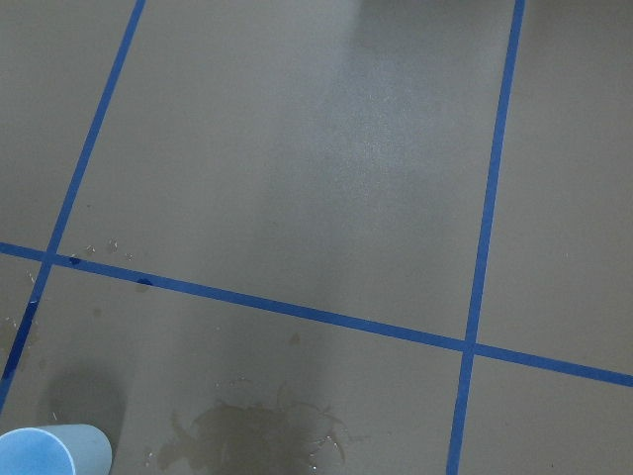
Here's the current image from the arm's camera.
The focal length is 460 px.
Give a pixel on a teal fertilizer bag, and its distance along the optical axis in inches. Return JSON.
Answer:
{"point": null, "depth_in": null}
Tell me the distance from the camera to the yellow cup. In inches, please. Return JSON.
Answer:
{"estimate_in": null}
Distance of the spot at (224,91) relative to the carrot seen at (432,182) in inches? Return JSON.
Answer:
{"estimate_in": null}
